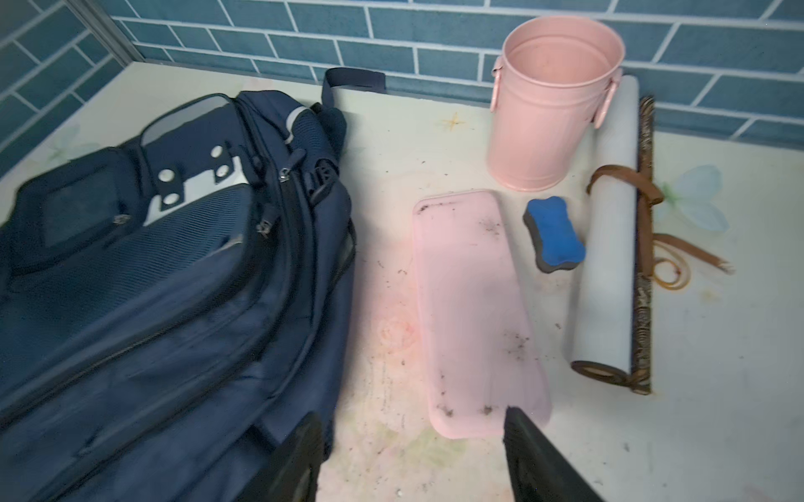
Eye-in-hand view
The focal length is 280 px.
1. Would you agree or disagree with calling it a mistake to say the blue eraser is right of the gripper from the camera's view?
disagree
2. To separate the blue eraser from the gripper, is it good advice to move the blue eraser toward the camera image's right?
yes
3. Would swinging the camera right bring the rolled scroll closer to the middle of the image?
yes
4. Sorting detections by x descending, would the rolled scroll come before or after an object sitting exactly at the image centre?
before
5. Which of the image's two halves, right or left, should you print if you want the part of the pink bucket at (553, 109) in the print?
right
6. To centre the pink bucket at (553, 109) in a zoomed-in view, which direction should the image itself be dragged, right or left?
left
